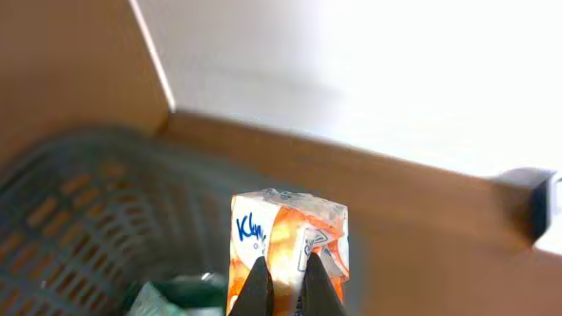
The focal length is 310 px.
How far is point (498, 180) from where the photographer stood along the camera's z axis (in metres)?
0.607

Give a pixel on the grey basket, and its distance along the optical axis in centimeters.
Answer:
(71,220), 31.4 centimeters

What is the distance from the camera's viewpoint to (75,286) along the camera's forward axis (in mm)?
335

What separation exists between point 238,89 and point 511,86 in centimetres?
49.1

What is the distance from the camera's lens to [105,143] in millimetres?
312

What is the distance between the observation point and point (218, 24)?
1.807 ft

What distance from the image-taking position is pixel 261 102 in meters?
0.663

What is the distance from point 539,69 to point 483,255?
0.308m

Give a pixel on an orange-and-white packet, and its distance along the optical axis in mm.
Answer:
(290, 229), 90 mm

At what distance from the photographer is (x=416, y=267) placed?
1.611 feet

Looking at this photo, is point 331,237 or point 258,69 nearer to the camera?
point 331,237

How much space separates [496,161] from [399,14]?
372 millimetres

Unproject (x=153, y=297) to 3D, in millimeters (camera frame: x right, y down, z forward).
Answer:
(-165, 181, 400)

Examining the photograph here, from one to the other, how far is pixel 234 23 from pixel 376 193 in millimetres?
399

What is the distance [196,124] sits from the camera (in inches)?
26.38

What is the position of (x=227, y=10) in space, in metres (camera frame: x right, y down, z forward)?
(-0.090, -0.248, 0.527)

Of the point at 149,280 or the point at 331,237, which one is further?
the point at 149,280

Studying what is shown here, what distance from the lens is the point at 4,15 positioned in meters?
0.369

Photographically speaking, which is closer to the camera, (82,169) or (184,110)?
(82,169)
